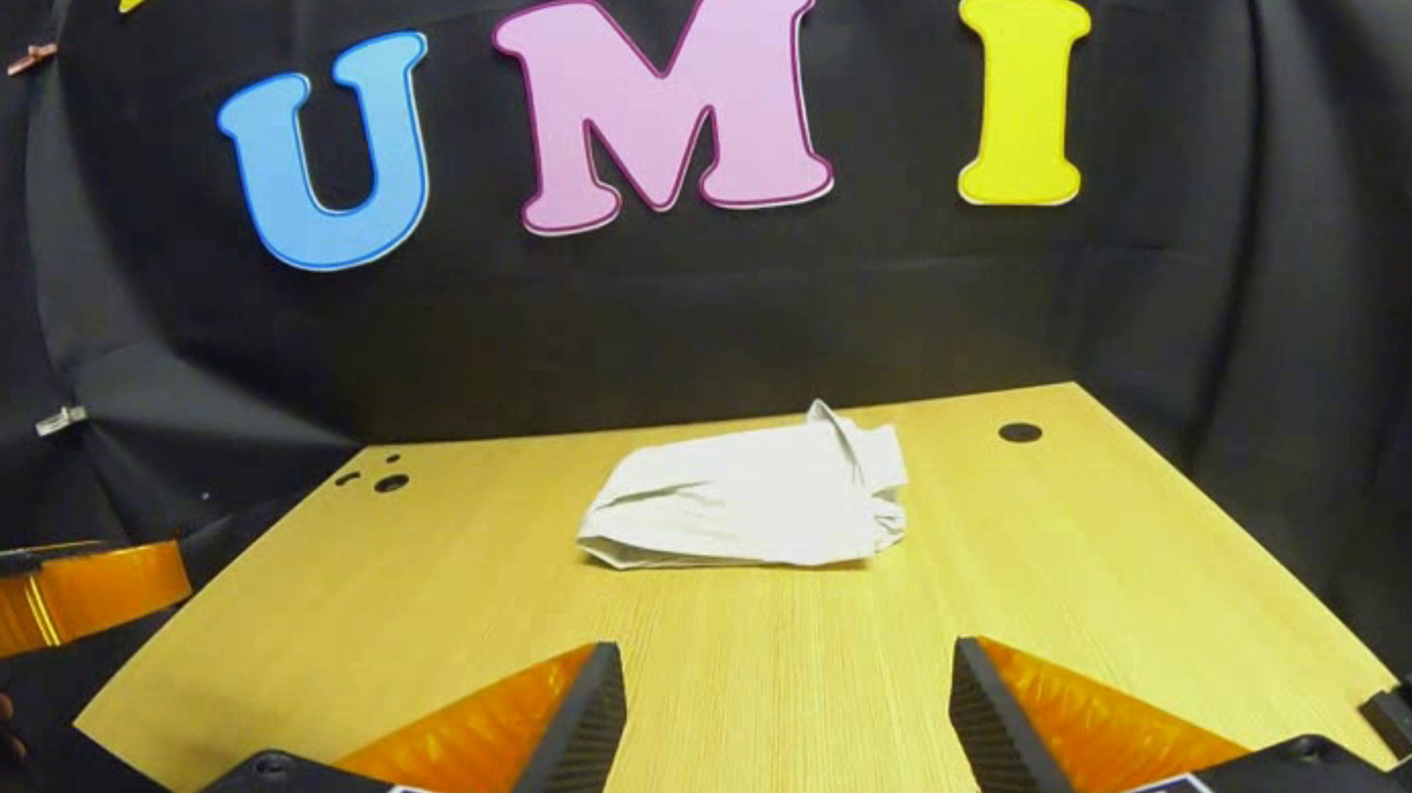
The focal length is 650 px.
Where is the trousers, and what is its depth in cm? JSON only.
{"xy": [751, 499], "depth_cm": 59.7}
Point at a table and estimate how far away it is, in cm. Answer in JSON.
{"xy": [780, 720], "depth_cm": 39.3}
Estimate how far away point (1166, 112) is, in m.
0.697
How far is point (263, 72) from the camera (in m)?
0.542
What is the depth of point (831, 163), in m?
0.716
